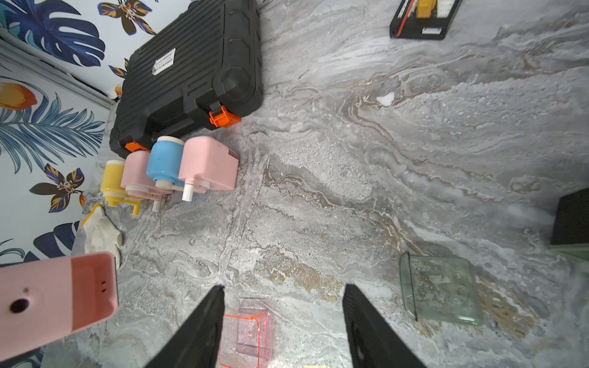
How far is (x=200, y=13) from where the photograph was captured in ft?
1.42

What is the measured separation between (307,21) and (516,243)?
0.42 m

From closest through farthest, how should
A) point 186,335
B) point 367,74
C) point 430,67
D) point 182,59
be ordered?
point 186,335
point 430,67
point 367,74
point 182,59

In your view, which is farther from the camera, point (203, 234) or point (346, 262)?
point (203, 234)

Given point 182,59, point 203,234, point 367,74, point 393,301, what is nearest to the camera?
point 393,301

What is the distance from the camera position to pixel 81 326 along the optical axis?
0.17m

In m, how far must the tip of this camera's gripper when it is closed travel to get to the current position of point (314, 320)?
0.18

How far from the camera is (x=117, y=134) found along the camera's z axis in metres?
0.44

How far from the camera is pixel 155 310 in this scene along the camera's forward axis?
359 mm

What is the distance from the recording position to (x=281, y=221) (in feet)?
0.98

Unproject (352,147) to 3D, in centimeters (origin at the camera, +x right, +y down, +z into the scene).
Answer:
(9.1, -4.2, 27.9)

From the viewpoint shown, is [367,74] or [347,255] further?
[367,74]

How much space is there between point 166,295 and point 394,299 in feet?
1.17

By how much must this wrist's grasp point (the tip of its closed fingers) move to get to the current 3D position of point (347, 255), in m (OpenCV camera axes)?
(0.073, 0.033, 0.150)

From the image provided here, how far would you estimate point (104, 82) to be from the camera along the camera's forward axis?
697mm

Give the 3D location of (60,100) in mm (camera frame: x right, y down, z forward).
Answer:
(-702, -233, 641)

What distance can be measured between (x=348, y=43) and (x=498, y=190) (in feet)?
0.90

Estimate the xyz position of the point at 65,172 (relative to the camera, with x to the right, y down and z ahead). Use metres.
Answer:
(-0.666, -0.022, 0.622)

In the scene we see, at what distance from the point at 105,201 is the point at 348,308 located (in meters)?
0.69

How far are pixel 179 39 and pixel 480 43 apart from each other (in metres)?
0.52

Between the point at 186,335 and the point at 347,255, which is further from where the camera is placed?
the point at 347,255

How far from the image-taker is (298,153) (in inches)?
12.42

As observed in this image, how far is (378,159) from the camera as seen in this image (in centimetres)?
25.9

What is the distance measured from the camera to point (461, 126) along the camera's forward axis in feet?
0.75

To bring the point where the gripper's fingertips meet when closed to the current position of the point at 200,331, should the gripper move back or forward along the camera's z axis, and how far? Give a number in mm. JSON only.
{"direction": "back", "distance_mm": 25}

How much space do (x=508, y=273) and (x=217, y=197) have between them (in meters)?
0.37

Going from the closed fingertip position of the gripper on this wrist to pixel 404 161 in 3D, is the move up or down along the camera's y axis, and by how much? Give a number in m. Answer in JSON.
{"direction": "up", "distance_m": 0.072}
